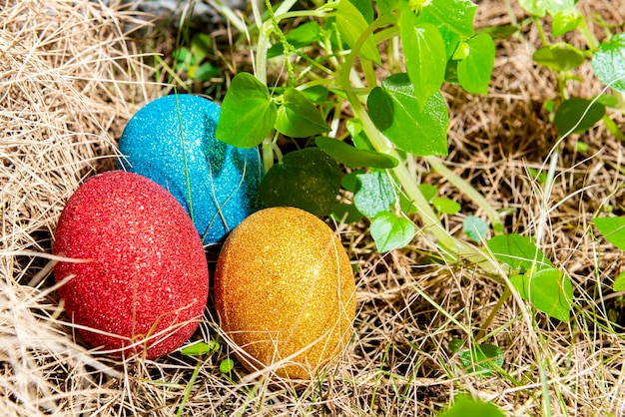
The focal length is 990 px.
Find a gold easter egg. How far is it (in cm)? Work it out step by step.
Location: (285, 291)
Edge pixels: (271, 208), (299, 377)
Span in the image = √((299 - 271)² + (377 - 208)²) = 171 px
Physical span ≈ 5.3 cm
Depth = focal length · physical span / span in the image = 990 · 5.3 / 171 = 30.7 cm
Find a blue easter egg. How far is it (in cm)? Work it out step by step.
Location: (194, 163)
Edge pixels: (142, 109), (246, 216)
Span in the image = √((246 - 142)² + (216 - 109)²) = 149 px
Physical span ≈ 5.0 cm
Depth = focal length · physical span / span in the image = 990 · 5.0 / 149 = 33.2 cm
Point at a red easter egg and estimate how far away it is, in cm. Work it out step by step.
Location: (131, 266)
Edge pixels: (101, 175), (159, 356)
Span in the image = √((159 - 101)² + (356 - 175)²) = 190 px
Physical span ≈ 5.7 cm
Depth = focal length · physical span / span in the image = 990 · 5.7 / 190 = 29.7 cm
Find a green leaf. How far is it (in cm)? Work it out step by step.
Location: (422, 56)
Edge pixels: (413, 13), (430, 96)
Span in the image = √((430 - 413)² + (96 - 13)²) = 85 px
Physical span ≈ 2.4 cm
Depth = focal length · physical span / span in the image = 990 · 2.4 / 85 = 28.0 cm
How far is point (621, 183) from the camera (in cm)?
38.5
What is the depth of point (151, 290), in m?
0.295
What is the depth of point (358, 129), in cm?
34.1
